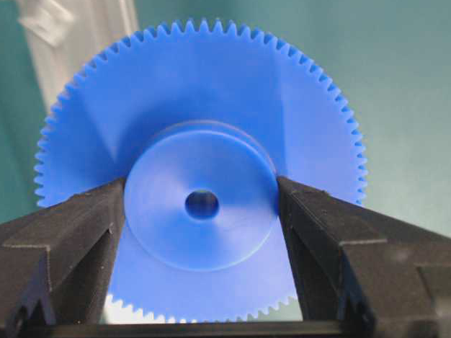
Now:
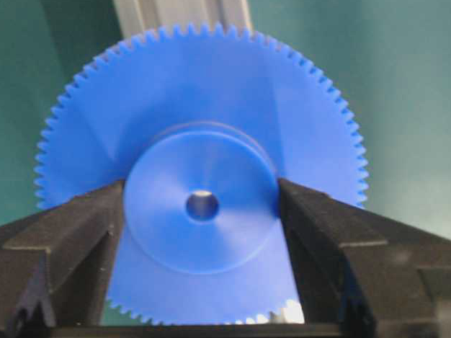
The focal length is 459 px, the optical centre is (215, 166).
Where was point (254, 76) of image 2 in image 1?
out of view
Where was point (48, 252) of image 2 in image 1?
on the gripper
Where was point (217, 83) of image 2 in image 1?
out of view
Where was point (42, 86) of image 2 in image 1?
out of view
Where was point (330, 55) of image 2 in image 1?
out of view
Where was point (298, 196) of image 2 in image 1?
on the gripper
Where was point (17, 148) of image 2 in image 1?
out of view
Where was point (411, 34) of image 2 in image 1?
out of view
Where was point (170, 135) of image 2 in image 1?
moved
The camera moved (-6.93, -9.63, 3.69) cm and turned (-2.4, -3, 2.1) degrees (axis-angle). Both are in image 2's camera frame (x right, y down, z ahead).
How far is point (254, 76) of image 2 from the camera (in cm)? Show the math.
Match in image 1: out of view, so can't triangulate
Depth ≈ 14.9 cm
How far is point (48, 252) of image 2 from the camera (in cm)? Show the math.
Match in image 1: it moves with the camera, so can't triangulate
Depth ≈ 9.9 cm
